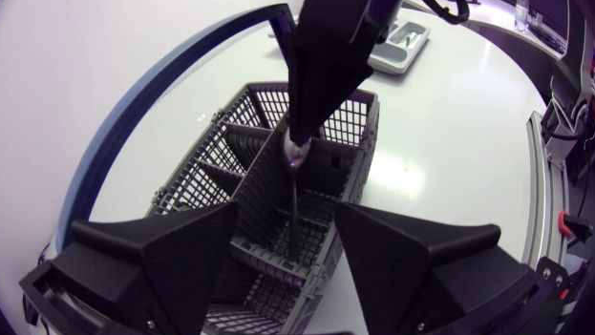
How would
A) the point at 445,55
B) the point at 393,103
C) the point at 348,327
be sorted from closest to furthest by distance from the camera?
the point at 348,327, the point at 393,103, the point at 445,55

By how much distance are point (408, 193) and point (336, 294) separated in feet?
0.47

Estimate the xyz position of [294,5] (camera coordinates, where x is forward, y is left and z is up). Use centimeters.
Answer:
(79.9, 0.3, 74.9)

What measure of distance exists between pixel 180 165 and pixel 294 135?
112 millimetres

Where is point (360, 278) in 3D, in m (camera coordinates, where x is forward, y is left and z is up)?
(0.081, -0.027, -0.047)

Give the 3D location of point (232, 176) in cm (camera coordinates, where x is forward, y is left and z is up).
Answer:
(17.3, 5.3, -0.7)

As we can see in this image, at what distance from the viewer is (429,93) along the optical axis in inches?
12.79

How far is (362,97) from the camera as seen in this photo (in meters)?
0.18

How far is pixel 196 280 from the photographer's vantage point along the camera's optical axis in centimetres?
6.3

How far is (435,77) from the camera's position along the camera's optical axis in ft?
1.13

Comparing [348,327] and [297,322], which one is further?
[348,327]

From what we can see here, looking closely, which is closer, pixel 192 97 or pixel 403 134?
pixel 403 134

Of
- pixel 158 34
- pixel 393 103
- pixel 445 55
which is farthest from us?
pixel 158 34

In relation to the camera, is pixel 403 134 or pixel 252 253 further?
pixel 403 134

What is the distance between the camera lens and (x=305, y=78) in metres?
0.12

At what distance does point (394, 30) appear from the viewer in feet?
1.36

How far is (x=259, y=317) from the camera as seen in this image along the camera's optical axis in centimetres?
17.4

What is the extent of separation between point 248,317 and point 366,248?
14.9 centimetres

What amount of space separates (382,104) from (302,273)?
0.30m

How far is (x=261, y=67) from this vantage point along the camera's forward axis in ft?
1.61

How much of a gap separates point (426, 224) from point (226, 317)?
0.15m

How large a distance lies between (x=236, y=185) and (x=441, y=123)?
310 millimetres

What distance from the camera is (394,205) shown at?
236mm
